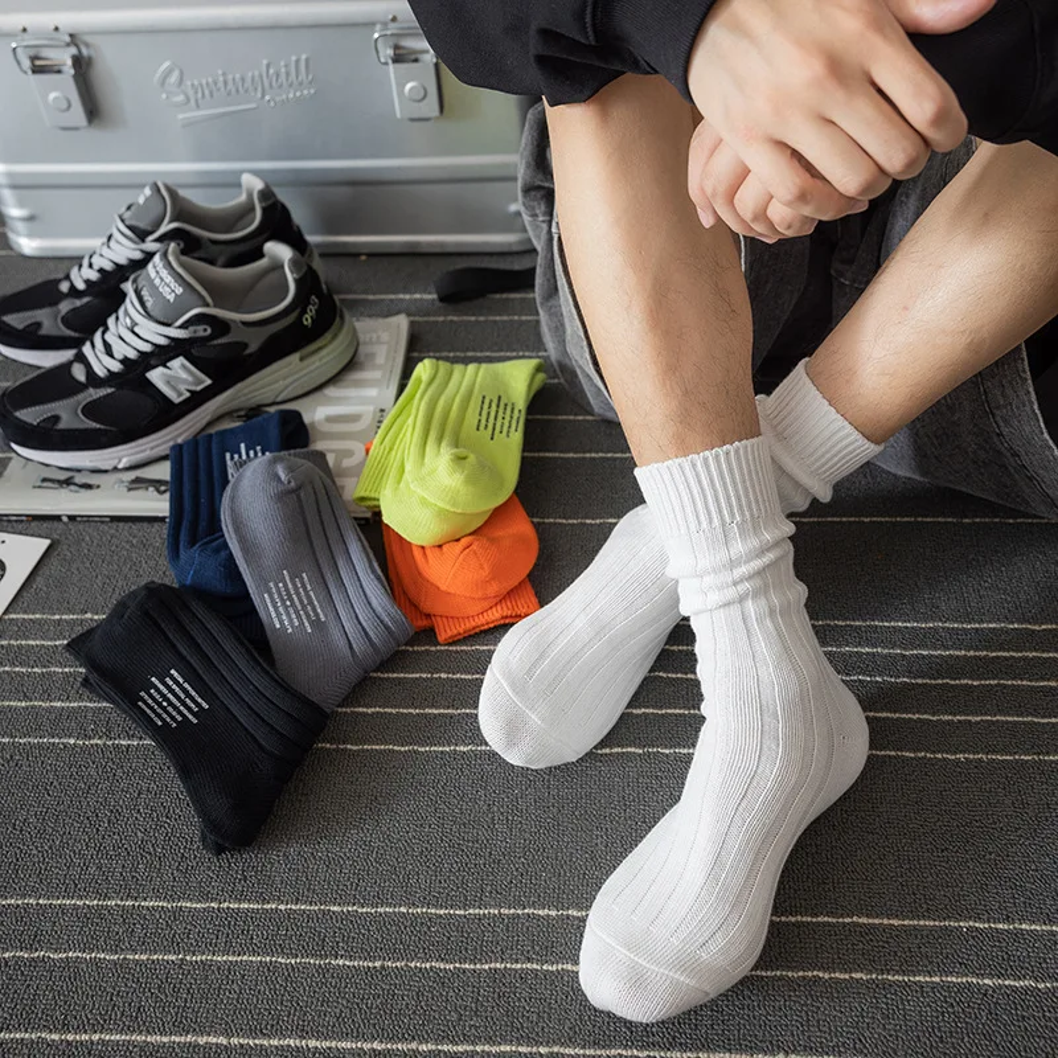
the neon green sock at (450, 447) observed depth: 1.145 m
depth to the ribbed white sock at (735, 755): 0.931 m
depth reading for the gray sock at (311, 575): 1.094 m
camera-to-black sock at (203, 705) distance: 1.029 m
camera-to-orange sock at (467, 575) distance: 1.093 m
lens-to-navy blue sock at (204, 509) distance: 1.154 m
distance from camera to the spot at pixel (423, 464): 1.137 m
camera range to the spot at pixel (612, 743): 1.031 m
